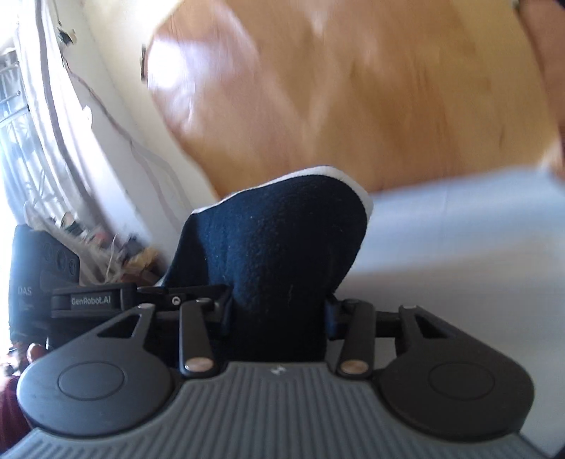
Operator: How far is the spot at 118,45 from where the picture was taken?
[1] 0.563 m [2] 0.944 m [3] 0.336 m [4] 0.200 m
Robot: [1] 0.563 m
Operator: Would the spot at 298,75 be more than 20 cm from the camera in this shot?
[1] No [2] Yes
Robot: [2] Yes
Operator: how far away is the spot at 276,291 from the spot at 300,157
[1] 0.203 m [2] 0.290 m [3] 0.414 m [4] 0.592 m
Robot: [3] 0.414 m
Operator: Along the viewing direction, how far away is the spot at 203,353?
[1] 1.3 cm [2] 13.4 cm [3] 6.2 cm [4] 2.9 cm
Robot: [3] 6.2 cm
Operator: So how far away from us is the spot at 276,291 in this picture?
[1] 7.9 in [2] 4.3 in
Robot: [2] 4.3 in
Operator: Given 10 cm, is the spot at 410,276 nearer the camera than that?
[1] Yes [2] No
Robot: [2] No
